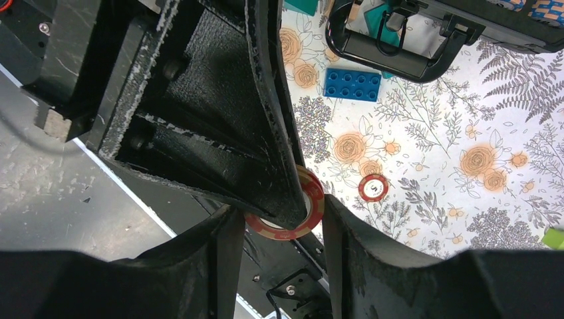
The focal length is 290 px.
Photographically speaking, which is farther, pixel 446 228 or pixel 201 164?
pixel 446 228

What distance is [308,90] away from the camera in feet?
1.124

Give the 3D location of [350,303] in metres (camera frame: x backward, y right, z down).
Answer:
(-0.030, 0.007, 0.015)

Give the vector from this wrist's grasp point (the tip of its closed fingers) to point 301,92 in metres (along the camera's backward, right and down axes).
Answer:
(-0.194, 0.021, -0.102)

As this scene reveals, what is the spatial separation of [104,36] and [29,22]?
33.8 cm

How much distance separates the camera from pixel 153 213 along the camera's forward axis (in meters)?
0.388

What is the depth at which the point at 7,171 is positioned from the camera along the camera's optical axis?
36.7 centimetres

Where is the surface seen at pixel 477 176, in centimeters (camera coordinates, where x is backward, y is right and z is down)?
(-38.3, 25.9, 1.8)

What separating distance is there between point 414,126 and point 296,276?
0.358 meters

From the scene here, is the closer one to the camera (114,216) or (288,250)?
(288,250)

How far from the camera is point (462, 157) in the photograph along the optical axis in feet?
1.227

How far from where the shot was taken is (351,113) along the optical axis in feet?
1.157

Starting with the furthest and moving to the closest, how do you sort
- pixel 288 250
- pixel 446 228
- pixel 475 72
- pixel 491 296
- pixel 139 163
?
pixel 446 228, pixel 475 72, pixel 139 163, pixel 288 250, pixel 491 296

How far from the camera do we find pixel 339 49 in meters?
0.295

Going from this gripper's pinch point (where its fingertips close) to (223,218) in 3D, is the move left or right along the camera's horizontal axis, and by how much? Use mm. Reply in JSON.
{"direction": "left", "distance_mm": 22}

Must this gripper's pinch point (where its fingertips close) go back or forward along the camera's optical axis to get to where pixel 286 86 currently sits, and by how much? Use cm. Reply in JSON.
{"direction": "back", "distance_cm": 2.0}

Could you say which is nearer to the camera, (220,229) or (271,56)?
(220,229)

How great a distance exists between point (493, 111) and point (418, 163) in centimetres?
11.0

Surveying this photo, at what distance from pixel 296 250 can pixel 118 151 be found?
0.069 meters

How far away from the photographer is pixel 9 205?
38.2cm

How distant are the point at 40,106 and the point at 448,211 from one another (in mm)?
444

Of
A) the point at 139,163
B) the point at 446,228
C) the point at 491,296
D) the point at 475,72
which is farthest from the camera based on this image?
the point at 446,228

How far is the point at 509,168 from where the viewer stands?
38.0 cm

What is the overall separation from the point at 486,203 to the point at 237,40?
43.7 centimetres

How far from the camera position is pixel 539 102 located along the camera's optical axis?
35.2 cm

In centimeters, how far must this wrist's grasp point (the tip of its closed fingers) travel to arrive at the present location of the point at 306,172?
2.3

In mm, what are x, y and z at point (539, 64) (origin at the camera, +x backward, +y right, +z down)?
(-337, 302, -117)
